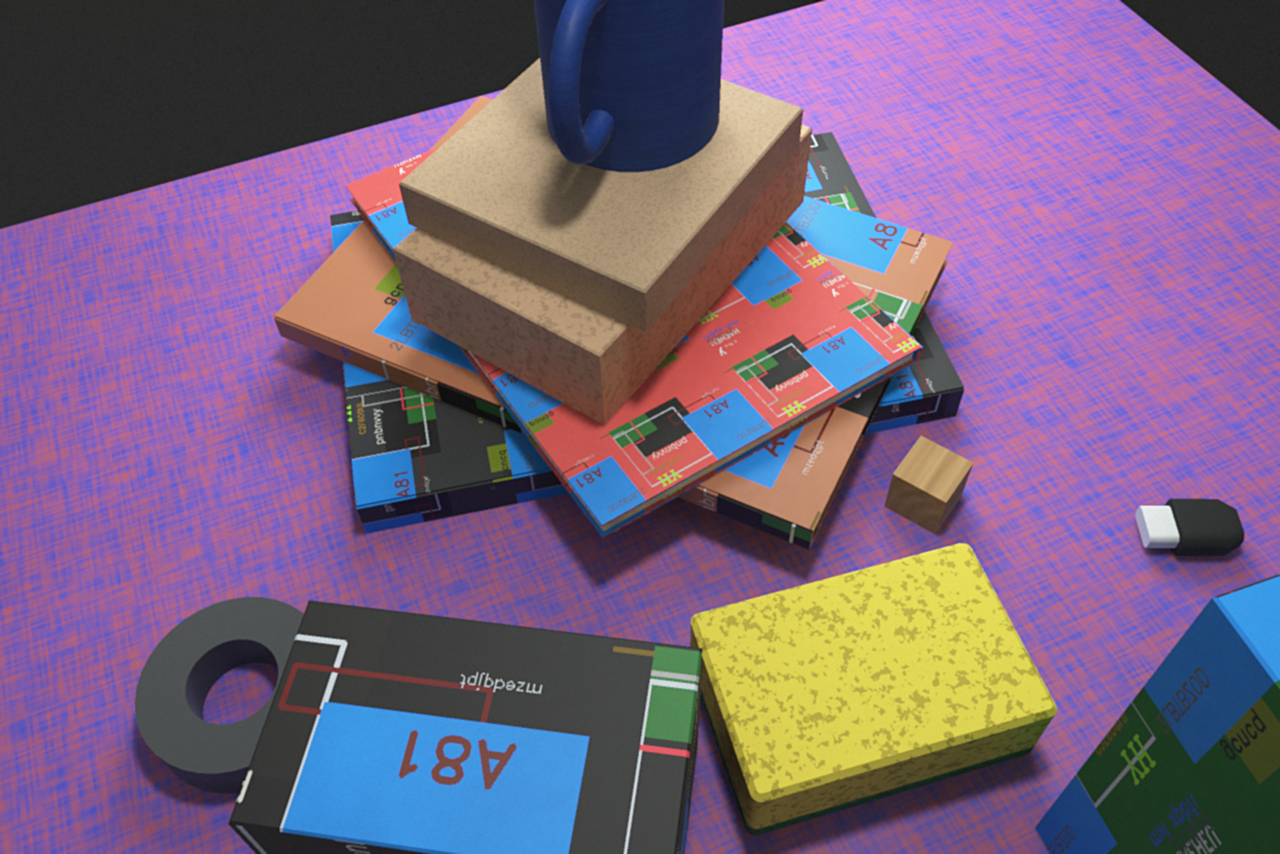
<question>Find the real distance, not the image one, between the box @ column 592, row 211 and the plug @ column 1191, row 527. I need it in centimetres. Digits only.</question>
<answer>25.6</answer>
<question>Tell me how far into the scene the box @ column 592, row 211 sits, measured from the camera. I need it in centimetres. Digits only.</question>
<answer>41.6</answer>
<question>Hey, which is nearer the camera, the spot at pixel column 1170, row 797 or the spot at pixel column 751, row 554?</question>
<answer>spot at pixel column 1170, row 797</answer>
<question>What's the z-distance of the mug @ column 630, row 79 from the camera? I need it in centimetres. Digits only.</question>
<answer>39.5</answer>
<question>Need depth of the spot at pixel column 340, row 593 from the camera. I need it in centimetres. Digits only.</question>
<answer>44.0</answer>
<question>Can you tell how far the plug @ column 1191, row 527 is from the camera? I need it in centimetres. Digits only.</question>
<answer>43.4</answer>
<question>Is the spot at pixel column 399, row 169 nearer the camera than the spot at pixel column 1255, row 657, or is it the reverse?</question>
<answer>spot at pixel column 1255, row 657</answer>
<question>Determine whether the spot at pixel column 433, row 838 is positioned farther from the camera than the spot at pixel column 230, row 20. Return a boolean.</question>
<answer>false</answer>
